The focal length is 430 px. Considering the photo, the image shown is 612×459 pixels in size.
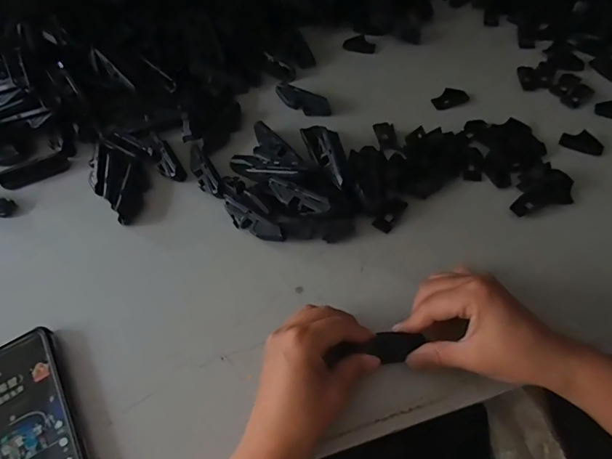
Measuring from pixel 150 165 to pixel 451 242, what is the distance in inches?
12.79

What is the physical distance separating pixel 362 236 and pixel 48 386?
0.983 feet

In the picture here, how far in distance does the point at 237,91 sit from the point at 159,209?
18.4cm

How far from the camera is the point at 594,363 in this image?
0.296 meters

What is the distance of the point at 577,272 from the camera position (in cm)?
38.5

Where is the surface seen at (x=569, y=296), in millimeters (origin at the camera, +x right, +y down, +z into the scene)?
(229, 59, 374)

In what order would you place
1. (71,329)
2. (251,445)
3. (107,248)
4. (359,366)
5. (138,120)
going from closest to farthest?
(251,445)
(359,366)
(71,329)
(107,248)
(138,120)

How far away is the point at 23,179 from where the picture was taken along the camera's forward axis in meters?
0.480

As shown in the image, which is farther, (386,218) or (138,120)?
(138,120)

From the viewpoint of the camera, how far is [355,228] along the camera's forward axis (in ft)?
1.385

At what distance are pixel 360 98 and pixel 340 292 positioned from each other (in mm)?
261

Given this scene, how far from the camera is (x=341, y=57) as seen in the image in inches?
22.27

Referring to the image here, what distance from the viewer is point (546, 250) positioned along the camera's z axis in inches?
15.56

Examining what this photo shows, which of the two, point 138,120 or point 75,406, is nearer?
point 75,406

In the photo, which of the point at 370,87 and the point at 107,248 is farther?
the point at 370,87

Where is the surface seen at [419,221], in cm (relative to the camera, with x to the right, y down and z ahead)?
(11.2, -0.8, 42.5)

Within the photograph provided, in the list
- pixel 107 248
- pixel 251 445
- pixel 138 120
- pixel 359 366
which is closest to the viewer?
pixel 251 445

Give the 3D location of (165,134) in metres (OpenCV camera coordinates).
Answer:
(-0.165, -0.111, 0.503)

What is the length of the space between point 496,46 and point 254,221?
0.404m

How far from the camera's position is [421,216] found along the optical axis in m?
0.428

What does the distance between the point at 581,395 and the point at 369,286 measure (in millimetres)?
174

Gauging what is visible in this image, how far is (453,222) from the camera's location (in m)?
0.418

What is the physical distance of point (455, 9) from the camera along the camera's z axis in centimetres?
61.6
